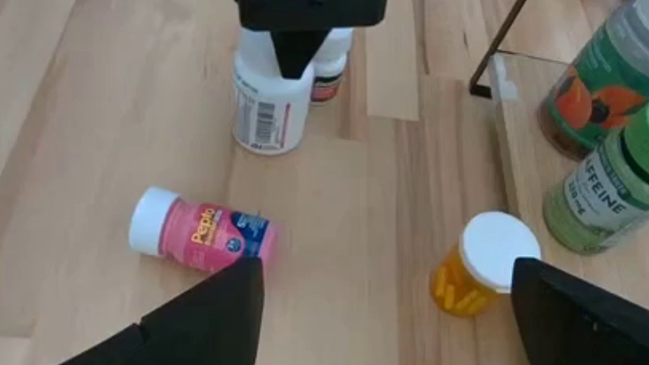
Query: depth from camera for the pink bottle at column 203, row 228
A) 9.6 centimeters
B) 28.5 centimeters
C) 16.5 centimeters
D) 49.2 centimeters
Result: B) 28.5 centimeters
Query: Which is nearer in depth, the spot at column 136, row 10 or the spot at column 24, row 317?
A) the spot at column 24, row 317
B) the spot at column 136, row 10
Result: A) the spot at column 24, row 317
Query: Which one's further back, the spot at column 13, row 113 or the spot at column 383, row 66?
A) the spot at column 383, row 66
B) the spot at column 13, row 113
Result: A) the spot at column 383, row 66
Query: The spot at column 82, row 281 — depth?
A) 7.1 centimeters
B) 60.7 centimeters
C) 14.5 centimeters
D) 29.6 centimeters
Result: D) 29.6 centimeters
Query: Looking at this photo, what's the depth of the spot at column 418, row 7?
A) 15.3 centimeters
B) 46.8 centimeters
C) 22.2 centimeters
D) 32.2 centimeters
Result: B) 46.8 centimeters
